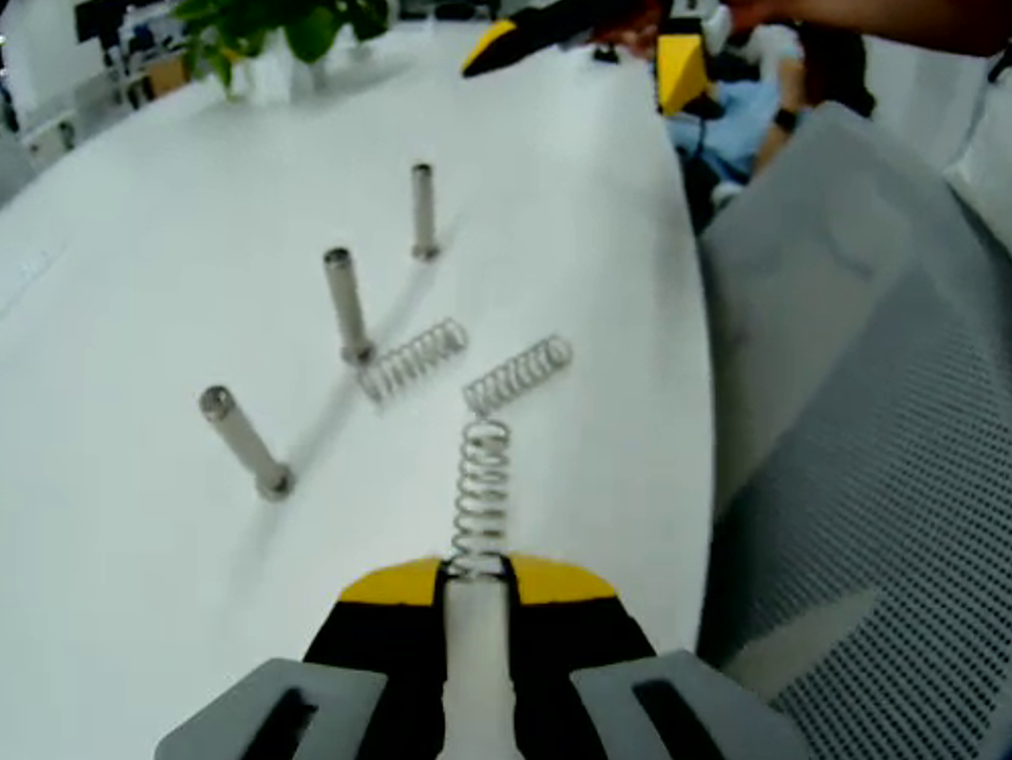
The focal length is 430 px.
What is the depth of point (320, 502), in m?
0.16
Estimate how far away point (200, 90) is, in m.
0.74
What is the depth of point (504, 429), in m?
0.18
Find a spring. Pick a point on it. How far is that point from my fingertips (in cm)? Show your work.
Where the fingertips would meet: at (476, 559), depth ~ 11.6 cm
Spring: at (407, 362), depth ~ 20.2 cm
Forward = object depth - fingertip depth = 20.2 - 11.6 = 8.6 cm
Right of the fingertips ~ -3.1 cm
Down from the fingertips ~ -5.6 cm
Distance = sqrt(forward**2 + right**2 + down**2) = sqrt(8.6**2 + (-3.1)**2 + (-5.6)**2) = 10.7 cm
